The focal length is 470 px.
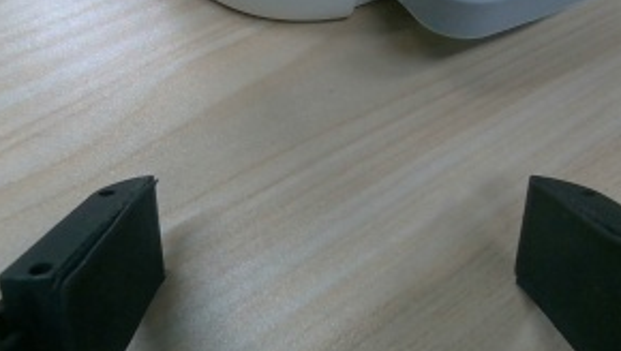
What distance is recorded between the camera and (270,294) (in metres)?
0.11

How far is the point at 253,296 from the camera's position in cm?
10.9

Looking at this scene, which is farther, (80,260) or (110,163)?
(110,163)

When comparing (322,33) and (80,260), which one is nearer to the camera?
(80,260)

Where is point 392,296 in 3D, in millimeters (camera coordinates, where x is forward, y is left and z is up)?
(111, -20, -29)

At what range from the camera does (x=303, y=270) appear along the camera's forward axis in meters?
0.11

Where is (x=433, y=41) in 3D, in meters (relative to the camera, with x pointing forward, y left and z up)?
(0.149, -0.040, 0.043)

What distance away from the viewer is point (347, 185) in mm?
124

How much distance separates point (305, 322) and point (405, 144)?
0.185ft

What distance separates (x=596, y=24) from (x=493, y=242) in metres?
0.09

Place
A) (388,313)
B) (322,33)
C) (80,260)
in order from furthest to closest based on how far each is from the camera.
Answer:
(322,33) > (388,313) > (80,260)

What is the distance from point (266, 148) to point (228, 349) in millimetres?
53

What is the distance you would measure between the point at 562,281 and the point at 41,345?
8.2cm

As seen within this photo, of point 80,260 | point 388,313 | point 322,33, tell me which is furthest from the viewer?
point 322,33

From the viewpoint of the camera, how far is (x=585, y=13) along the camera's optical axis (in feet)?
0.51

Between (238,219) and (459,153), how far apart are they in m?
0.06

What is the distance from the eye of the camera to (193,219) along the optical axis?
0.12m

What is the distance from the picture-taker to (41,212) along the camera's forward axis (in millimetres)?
115

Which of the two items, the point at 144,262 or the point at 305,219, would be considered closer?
the point at 144,262

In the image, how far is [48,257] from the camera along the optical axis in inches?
2.47

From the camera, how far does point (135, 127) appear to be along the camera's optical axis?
5.08 inches

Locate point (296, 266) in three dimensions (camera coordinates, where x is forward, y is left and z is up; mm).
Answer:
(112, 3, -22)

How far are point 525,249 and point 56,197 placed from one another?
11.1cm
